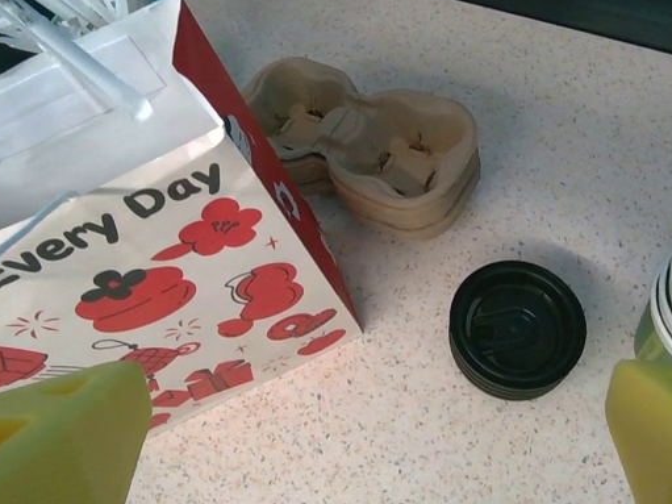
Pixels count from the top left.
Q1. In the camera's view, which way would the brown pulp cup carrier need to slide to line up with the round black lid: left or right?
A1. Right.

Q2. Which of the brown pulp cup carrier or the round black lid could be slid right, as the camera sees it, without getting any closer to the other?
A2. The round black lid.

